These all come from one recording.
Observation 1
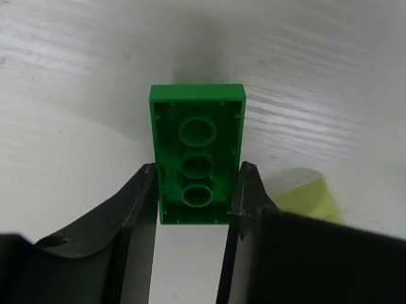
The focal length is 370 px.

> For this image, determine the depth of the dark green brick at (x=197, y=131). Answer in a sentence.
The dark green brick at (x=197, y=131) sits about 5.2 in away.
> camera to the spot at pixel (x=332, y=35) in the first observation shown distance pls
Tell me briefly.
5.3 in from the camera.
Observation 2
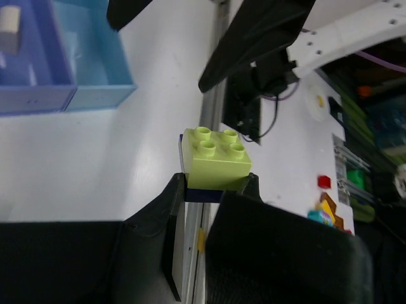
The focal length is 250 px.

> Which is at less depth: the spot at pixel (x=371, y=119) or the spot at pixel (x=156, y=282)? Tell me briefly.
Looks like the spot at pixel (x=156, y=282).
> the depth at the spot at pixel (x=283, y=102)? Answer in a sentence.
Its depth is about 27.0 in.
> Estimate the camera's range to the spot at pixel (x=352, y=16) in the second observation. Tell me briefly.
About 15.3 in from the camera.
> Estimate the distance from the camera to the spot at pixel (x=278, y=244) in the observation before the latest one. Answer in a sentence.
The spot at pixel (x=278, y=244) in the observation before the latest one sits about 1.4 in away.
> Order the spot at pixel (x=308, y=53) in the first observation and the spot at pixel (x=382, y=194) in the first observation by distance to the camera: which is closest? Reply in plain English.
The spot at pixel (x=308, y=53) in the first observation, I think.
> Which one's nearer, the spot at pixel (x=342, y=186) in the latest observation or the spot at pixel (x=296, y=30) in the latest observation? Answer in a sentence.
The spot at pixel (x=296, y=30) in the latest observation is in front.
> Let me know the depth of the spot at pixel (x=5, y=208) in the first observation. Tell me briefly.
Roughly 7.1 in.
